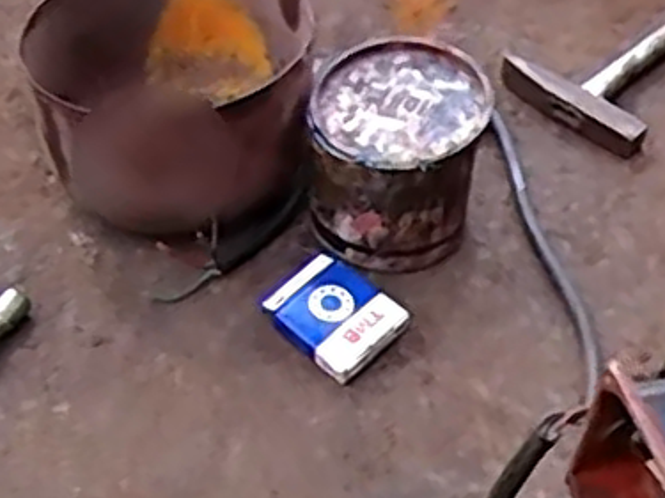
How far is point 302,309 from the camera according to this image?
70.5cm

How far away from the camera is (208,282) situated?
0.741m

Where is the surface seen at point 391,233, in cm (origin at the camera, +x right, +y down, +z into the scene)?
(4.0, -1.1, 72.8)

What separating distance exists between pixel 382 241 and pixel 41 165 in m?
0.288

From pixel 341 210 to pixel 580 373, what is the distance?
0.190 meters

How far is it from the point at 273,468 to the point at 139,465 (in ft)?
0.270

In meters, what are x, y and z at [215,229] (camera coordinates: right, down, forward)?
(-0.082, -0.014, 0.731)

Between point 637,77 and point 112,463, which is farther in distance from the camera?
point 637,77

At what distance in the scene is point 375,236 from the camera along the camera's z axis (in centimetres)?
73.1

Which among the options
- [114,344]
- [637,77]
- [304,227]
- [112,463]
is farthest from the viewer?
[637,77]

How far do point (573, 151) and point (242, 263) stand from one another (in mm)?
287

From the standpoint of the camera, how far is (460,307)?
2.415 ft

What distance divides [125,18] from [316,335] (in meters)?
0.307

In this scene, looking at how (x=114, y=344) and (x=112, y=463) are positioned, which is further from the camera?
(x=114, y=344)

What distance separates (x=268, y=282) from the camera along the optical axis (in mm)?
745

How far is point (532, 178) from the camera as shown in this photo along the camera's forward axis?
2.685ft

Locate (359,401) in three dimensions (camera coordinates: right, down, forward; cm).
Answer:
(1.7, 9.7, 67.8)

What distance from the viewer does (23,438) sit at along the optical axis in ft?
2.107

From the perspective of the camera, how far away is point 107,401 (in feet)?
2.210

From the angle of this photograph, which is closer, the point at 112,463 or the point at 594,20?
the point at 112,463

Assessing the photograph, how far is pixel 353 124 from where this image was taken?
72.5 cm

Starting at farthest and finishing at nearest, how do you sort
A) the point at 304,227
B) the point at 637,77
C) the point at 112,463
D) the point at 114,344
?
the point at 637,77 → the point at 304,227 → the point at 114,344 → the point at 112,463

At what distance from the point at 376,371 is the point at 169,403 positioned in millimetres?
136
